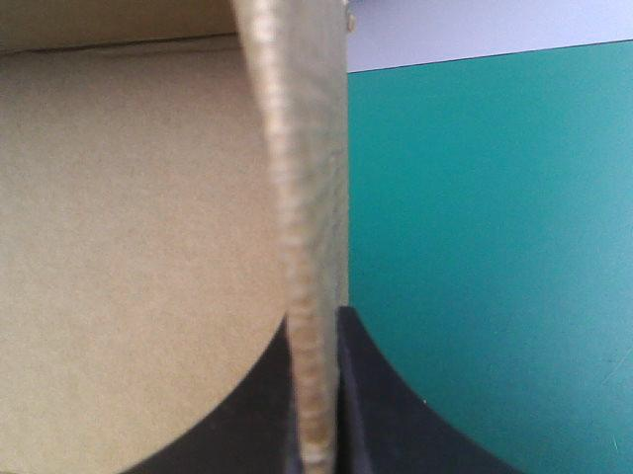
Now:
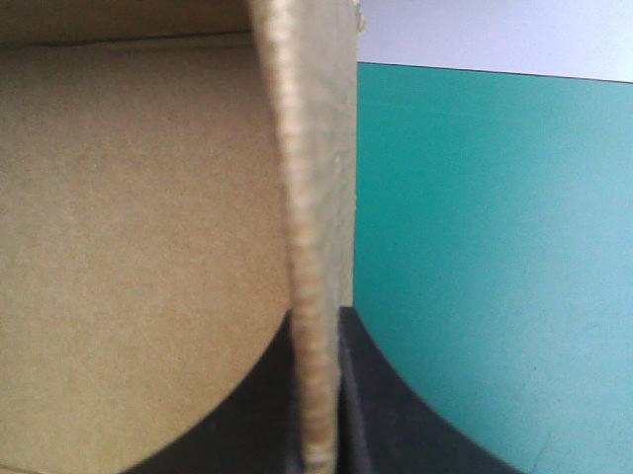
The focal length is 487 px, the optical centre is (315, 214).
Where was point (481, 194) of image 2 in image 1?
[467, 152]
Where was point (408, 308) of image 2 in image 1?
[420, 242]
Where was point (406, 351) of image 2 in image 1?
[419, 271]
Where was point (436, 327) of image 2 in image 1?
[439, 251]
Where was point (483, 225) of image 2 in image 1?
[469, 174]
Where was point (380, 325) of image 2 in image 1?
[401, 257]
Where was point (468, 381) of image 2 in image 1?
[462, 282]
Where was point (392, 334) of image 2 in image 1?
[410, 262]
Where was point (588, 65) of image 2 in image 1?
[544, 38]
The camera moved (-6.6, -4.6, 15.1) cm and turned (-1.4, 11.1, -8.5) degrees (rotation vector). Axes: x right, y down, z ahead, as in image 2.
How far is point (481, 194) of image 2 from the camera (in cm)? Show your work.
Match in image 1: (467, 152)
Lens distortion: small
Without the rotation = (467, 152) rotated by (1.4, -11.1, 8.5) degrees = (377, 158)
Shift in x = 377 - 481 = -104 px
Pixels from centre = 377 - 315 = 62 px
Depth = (focal length * move right - pixels from centre * move ahead) / shift = (487 * (-6.6) - 62 * 15.1) / (-104) = (-3214.2 - 936.2) / (-104) = -4150.4 / (-104) = 39.9 cm
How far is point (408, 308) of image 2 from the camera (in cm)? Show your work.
Match in image 1: (420, 242)
Lens distortion: small
Without the rotation = (420, 242) rotated by (1.4, -11.1, 8.5) degrees = (320, 238)
Shift in x = 320 - 408 = -88 px
Pixels from centre = 320 - 315 = 5 px
Depth = (focal length * move right - pixels from centre * move ahead) / shift = (487 * (-6.6) - 5 * 15.1) / (-88) = (-3214.2 - 75.5) / (-88) = -3289.7 / (-88) = 37.4 cm
